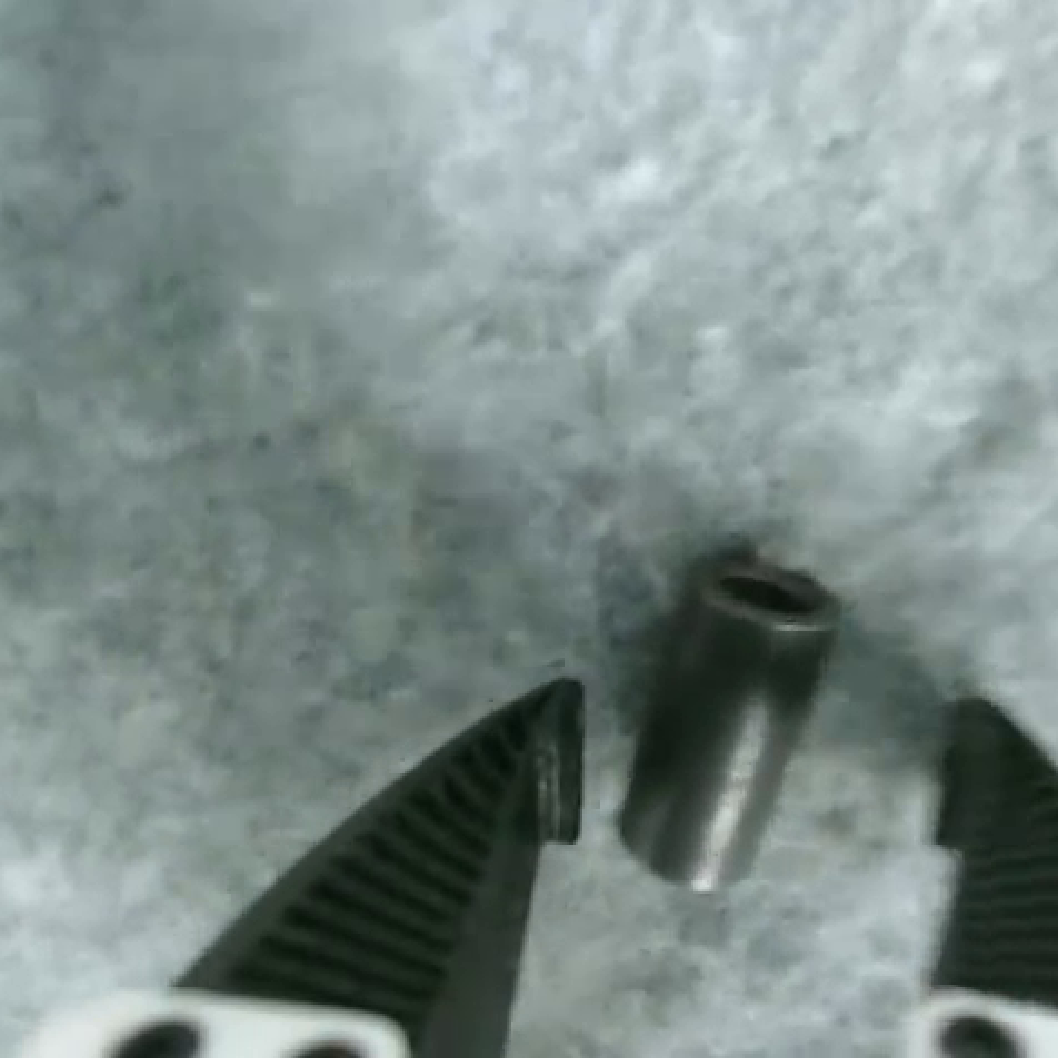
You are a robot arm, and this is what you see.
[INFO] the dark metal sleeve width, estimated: 0.7 inches
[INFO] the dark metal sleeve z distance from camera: 4.3 inches
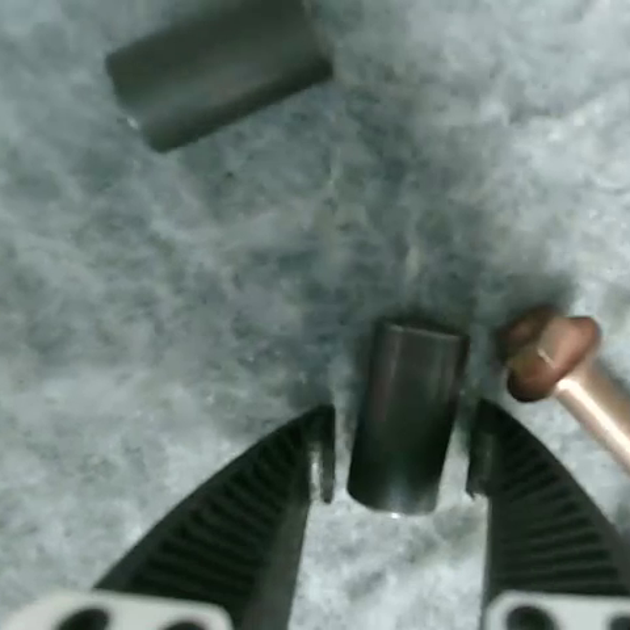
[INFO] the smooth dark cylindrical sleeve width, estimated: 0.8 inches
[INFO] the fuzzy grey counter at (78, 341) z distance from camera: 5.1 inches
